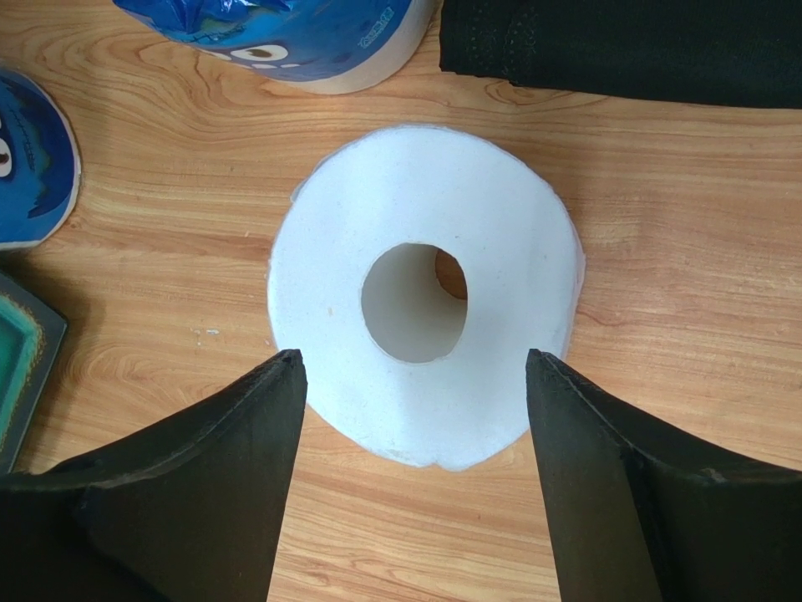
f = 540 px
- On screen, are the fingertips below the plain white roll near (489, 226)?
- yes
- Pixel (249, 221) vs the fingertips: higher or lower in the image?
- higher
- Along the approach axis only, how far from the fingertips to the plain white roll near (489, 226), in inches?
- 1.6 inches
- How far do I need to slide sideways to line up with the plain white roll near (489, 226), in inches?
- 0.9 inches right
